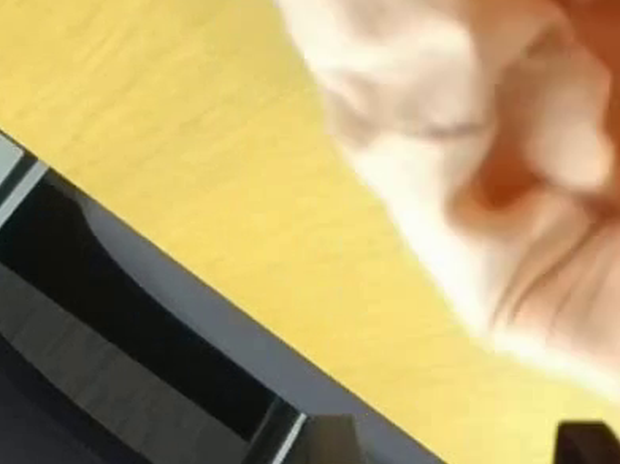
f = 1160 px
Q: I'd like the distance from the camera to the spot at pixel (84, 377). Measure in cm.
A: 270.8 cm
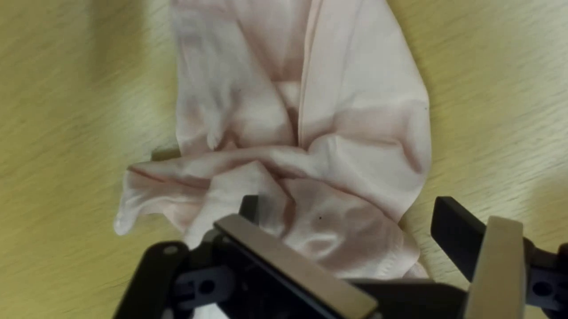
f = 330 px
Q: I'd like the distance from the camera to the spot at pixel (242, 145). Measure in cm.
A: 19.5 cm
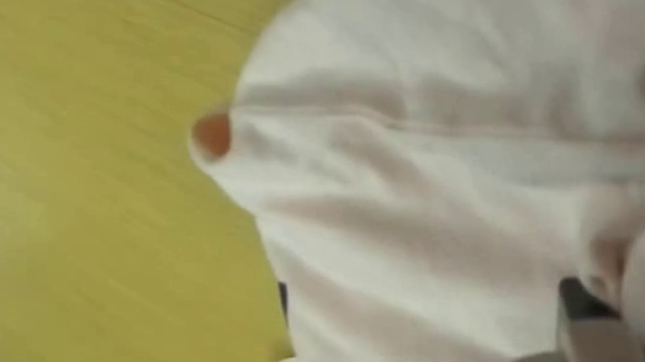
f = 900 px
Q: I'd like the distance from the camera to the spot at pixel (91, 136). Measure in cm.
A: 34.6 cm
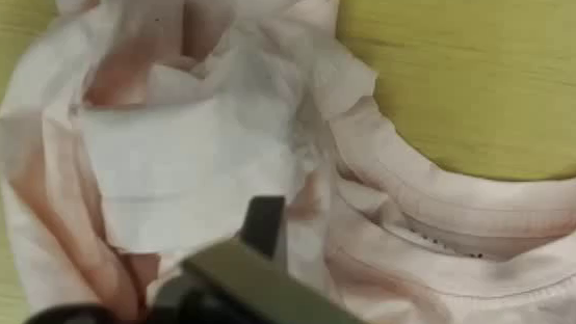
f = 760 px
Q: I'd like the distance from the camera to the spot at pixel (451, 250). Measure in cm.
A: 31.6 cm
